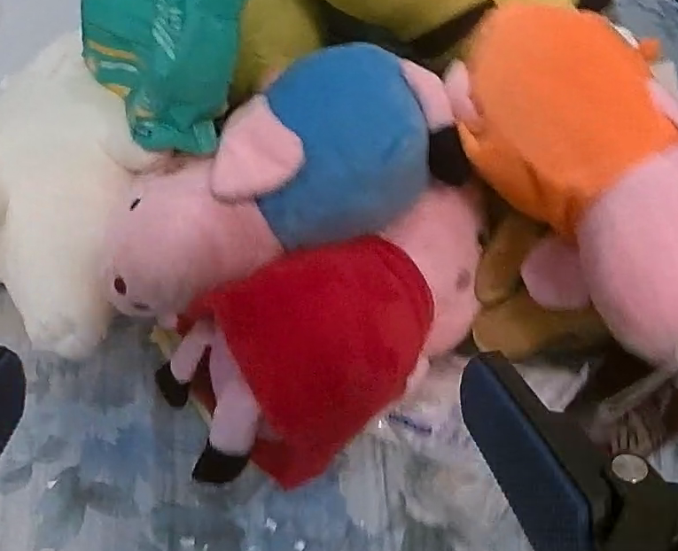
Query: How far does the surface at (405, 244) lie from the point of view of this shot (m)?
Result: 0.269
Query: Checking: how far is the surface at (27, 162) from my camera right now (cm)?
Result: 25.2
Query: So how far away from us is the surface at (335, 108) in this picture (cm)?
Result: 22.5
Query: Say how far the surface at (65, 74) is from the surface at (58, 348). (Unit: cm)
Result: 16.8
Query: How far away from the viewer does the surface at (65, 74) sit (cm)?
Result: 28.6
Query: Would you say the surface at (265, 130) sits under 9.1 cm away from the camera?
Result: no
